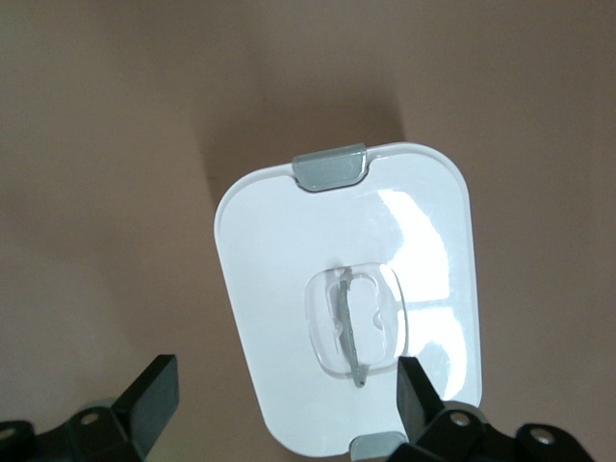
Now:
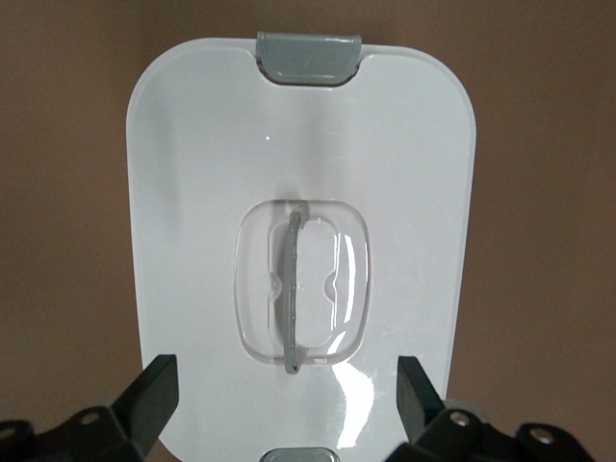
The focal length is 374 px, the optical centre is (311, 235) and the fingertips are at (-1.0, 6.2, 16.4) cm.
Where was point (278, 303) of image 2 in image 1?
[342, 338]
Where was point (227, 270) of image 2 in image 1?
[302, 322]
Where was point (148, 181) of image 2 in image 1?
[237, 274]
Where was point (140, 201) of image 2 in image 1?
[234, 289]
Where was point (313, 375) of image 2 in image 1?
[376, 382]
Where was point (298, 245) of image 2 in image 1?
[349, 300]
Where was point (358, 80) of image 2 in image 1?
[370, 177]
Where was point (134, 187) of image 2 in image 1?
[228, 280]
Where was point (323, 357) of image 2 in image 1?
[382, 368]
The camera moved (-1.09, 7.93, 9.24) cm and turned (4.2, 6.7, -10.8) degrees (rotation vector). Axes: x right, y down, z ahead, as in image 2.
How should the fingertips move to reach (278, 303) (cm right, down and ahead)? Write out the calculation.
Same point in image 1: (342, 338)
Lens distortion: small
Without the rotation = (342, 338) rotated by (-4.2, -6.7, 10.8) degrees = (276, 368)
Parallax in y = 368 - 303 = 65 px
Pixels from centre = 368 - 235 = 133 px
Depth = (focal length * move down - pixels from centre * move ahead) / parallax = (374 * 7.93 - 133 * 9.24) / 65 = (2965.82 - 1228.92) / 65 = 1736.9 / 65 = 26.7 cm
Right of the camera = (x - centre x) * depth / focal length = (278 - 311) * 26.7 / 374 = -2.4 cm
Down from the camera = (y - centre y) * depth / focal length = (303 - 235) * 26.7 / 374 = 4.9 cm
From the fingertips = (right, down, depth) - fingertips = (-2.4, 4.9, 26.7) - (-1.0, 6.2, 16.4) = (-1.4, -1.3, 10.3) cm
If I closed now, would that point be between the fingertips? no
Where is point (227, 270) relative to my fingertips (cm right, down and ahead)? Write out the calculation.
Same point in image 1: (302, 322)
Lens distortion: small
Without the rotation = (302, 322) rotated by (-4.2, -6.7, 10.8) degrees = (238, 345)
Parallax in y = 345 - 270 = 75 px
Pixels from centre = 345 - 235 = 110 px
Depth = (focal length * move down - pixels from centre * move ahead) / parallax = (374 * 7.93 - 110 * 9.24) / 75 = (2965.82 - 1016.4) / 75 = 1949.42 / 75 = 26.0 cm
Right of the camera = (x - centre x) * depth / focal length = (227 - 311) * 26.0 / 374 = -5.8 cm
Down from the camera = (y - centre y) * depth / focal length = (270 - 235) * 26.0 / 374 = 2.4 cm
From the fingertips = (right, down, depth) - fingertips = (-5.8, 2.4, 26.0) - (-1.0, 6.2, 16.4) = (-4.8, -3.8, 9.6) cm
If I closed now, would that point be between the fingertips? no
